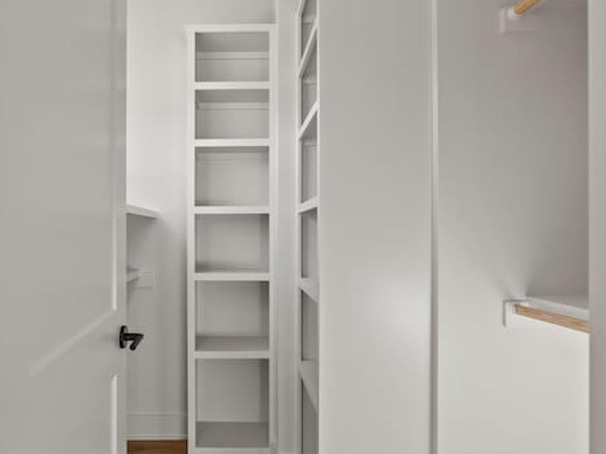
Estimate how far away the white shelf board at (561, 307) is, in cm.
114.7
